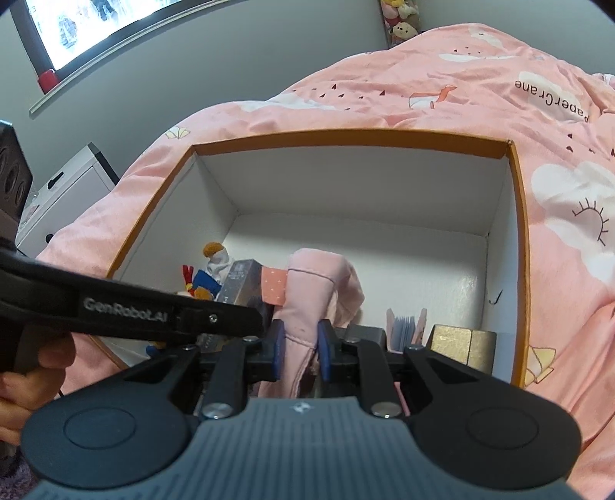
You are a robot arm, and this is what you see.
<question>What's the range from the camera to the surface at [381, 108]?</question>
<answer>Roughly 42 cm</answer>
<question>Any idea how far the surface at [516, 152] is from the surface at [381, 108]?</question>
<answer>Roughly 34 cm</answer>
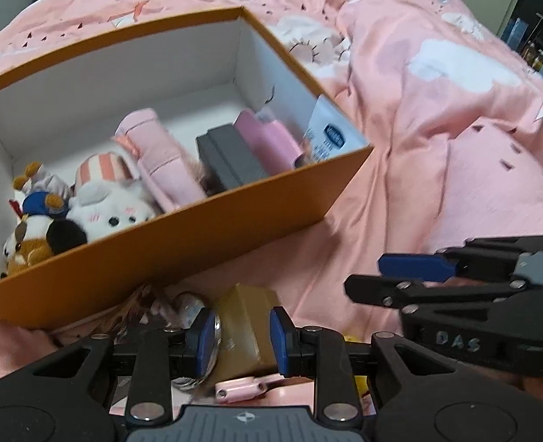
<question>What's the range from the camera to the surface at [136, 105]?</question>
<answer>Roughly 35 cm</answer>
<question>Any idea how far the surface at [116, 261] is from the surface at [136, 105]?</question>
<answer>Roughly 24 cm</answer>
